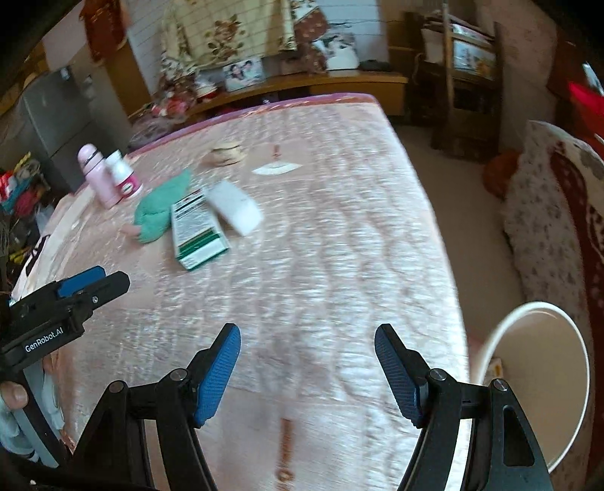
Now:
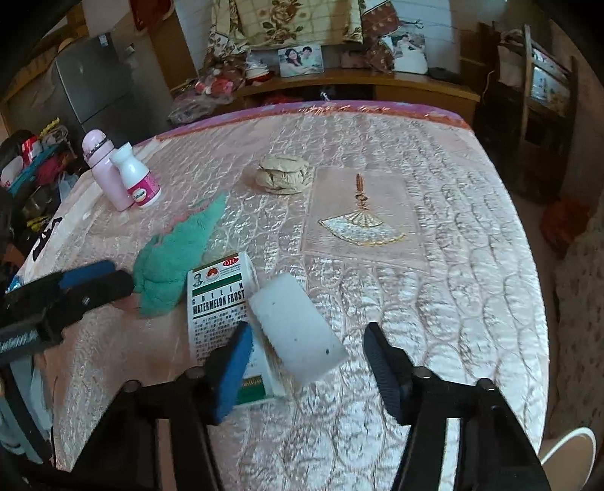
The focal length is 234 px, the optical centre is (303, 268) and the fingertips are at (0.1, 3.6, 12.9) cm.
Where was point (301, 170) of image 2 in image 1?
[239, 146]
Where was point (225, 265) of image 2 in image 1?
[193, 194]
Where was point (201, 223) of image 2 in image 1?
[177, 182]
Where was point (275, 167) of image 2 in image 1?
[220, 147]
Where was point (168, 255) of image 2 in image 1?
[158, 196]
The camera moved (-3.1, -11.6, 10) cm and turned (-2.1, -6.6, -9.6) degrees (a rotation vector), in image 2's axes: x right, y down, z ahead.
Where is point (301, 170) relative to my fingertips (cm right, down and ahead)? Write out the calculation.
Same point in image 1: (239, 146)
Lens distortion: too large to triangulate
Depth by eye ≈ 22.3 cm
Right of the camera ≈ -0.2 cm
Down from the camera ≈ -10.0 cm
From the fingertips = (right, down, depth) − fingertips = (-0.2, -10.0, 22.3) − (0.1, 3.6, 12.9) = (-0.3, -13.6, 9.4) cm
Between the fingers? no
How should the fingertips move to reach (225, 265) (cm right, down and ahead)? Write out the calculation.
Same point in image 1: (193, 194)
Lens distortion: too large to triangulate
Depth by eye ≈ 16.0 cm
Right of the camera ≈ -5.6 cm
Down from the camera ≈ -0.2 cm
From the fingertips = (right, down, depth) − fingertips = (-5.6, -0.2, 16.0) − (0.1, 3.6, 12.9) = (-5.7, -3.8, 3.1) cm
Between the fingers? no
